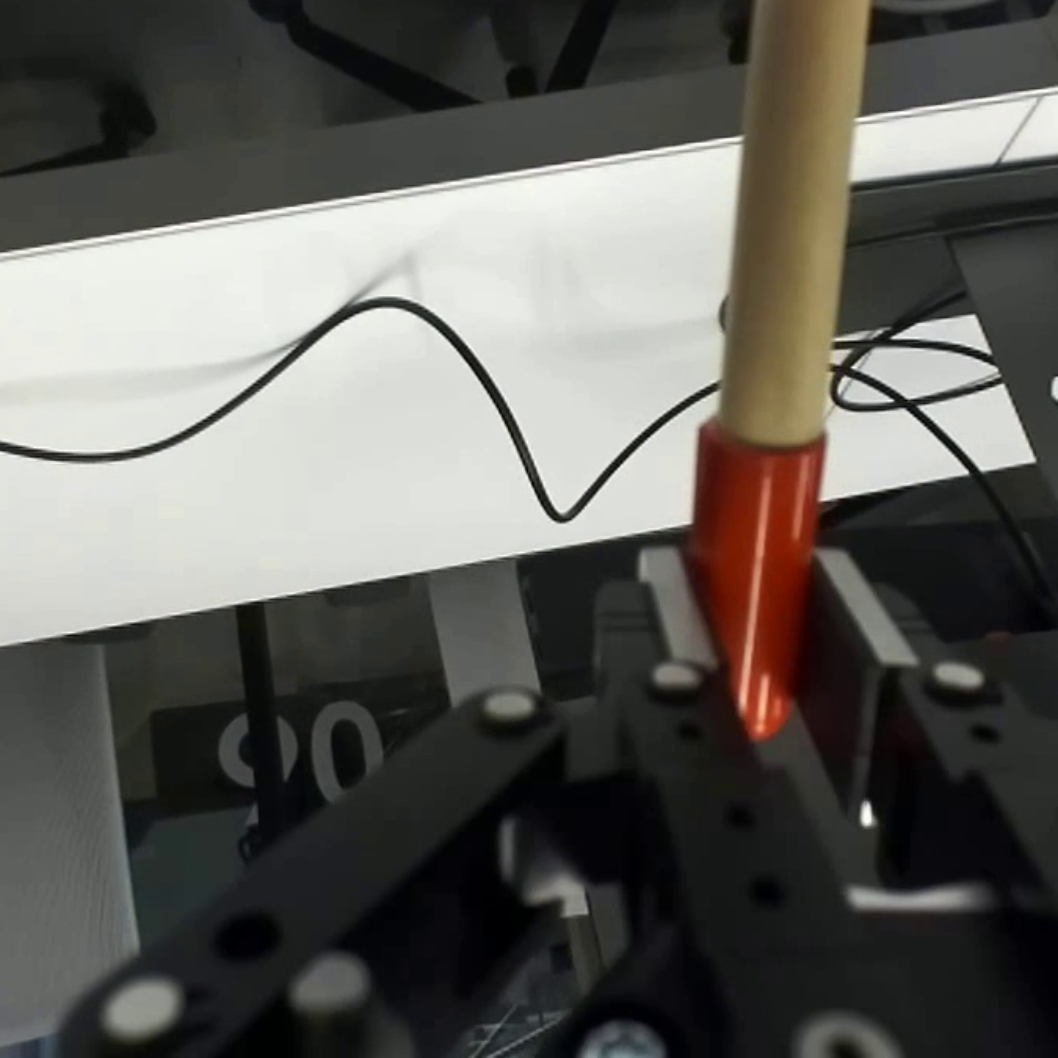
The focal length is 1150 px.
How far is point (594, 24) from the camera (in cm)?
143.1
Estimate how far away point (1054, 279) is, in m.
0.652
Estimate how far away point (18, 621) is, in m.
1.091
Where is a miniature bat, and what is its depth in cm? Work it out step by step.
Pixel: (784, 337)
Edge pixels: (725, 323), (832, 336)
Span in pixels = √((832 - 725)² + (336 - 323)²) = 108 px
Real span ≈ 1.4 cm
Depth = focal length · real span / span in pixels = 1150 · 1.4 / 108 = 14.9 cm
